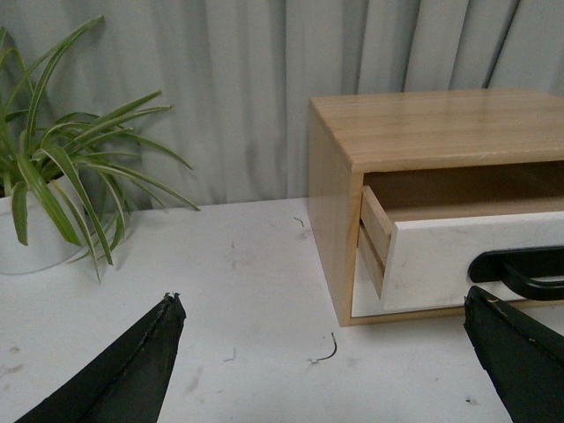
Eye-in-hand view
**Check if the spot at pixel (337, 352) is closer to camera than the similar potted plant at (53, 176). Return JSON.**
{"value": true}

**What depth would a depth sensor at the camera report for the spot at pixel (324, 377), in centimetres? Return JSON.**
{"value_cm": 36}

